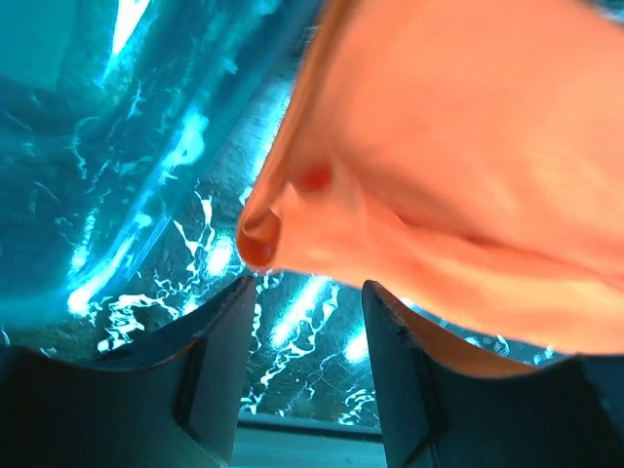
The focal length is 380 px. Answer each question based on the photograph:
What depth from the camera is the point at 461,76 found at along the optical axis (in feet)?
0.60

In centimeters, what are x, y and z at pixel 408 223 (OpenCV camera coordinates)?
(5.8, -0.9, 23.5)

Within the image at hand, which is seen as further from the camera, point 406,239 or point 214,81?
point 406,239

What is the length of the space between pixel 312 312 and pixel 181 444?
232 mm

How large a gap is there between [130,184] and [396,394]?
0.584 ft

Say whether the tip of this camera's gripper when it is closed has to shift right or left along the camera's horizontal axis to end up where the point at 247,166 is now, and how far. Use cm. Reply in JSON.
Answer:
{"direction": "left", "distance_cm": 3.4}

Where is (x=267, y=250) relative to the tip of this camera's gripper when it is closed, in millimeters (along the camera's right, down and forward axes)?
(-26, -12, 81)

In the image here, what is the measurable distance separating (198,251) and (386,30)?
0.541 ft

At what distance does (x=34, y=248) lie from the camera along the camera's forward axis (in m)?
0.23

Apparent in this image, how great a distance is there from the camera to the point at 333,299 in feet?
0.96

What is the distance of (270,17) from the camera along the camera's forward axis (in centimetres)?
15.8

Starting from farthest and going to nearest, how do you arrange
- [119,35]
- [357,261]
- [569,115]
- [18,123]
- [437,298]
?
[437,298], [357,261], [569,115], [18,123], [119,35]

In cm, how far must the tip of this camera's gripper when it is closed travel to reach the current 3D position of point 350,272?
11.1

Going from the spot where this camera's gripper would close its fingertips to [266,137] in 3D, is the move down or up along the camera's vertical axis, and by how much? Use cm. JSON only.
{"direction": "up", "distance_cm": 7.0}

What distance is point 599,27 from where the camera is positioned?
173 millimetres

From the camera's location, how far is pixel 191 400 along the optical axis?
74 millimetres

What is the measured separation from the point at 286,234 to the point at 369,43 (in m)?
0.11

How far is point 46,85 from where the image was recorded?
166 millimetres

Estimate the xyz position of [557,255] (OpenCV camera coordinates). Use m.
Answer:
(0.172, 0.013, 0.265)

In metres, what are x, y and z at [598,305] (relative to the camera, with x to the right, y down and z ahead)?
(0.236, 0.056, 0.311)

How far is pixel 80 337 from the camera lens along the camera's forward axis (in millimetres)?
294

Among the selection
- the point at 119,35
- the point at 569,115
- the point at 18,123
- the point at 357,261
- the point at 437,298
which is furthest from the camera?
the point at 437,298

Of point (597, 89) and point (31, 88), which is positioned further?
point (597, 89)

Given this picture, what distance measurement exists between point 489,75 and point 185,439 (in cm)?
19.6

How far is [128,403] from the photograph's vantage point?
5.1cm

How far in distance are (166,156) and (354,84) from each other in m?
0.10

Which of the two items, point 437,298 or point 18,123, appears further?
point 437,298
